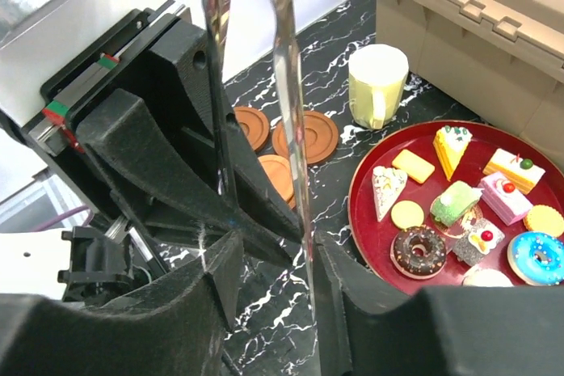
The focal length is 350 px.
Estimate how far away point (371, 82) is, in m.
0.480
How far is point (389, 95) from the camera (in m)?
0.497
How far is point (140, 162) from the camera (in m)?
0.123
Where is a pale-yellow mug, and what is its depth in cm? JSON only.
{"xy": [379, 64], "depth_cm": 49.8}
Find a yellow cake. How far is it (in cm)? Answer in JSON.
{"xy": [452, 137], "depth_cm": 50.4}
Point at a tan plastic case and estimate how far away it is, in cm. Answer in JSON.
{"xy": [528, 58], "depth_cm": 40.4}
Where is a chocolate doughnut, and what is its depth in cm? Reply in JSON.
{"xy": [419, 264], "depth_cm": 43.3}
